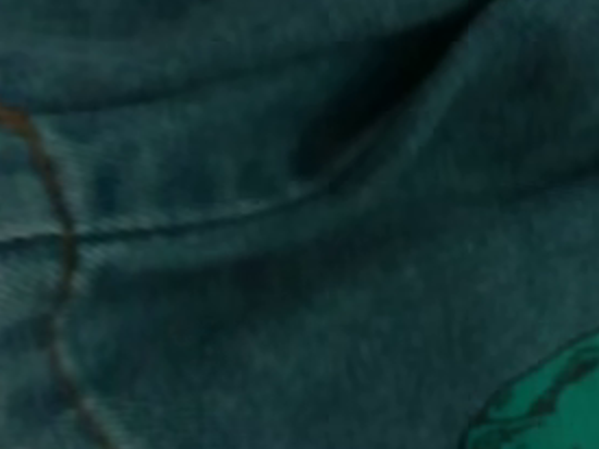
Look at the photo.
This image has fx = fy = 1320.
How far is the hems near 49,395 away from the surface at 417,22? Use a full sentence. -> The estimated distance from the surface at 417,22 to the hems near 49,395 is 3.5 inches.
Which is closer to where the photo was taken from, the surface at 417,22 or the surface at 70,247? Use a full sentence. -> When the surface at 417,22 and the surface at 70,247 are compared by distance to the camera, the closer is the surface at 70,247.
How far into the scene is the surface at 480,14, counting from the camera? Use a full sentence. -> The surface at 480,14 has a depth from the camera of 9.3 inches.
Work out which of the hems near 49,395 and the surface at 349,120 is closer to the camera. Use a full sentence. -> In the comparison between the hems near 49,395 and the surface at 349,120, the closer to the camera is the hems near 49,395.
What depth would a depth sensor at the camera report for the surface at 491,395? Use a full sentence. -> The range from the camera to the surface at 491,395 is 8.9 inches.
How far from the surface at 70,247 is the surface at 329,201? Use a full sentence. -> In the real scene, the surface at 329,201 and the surface at 70,247 are separated by 1.8 inches, point to point.
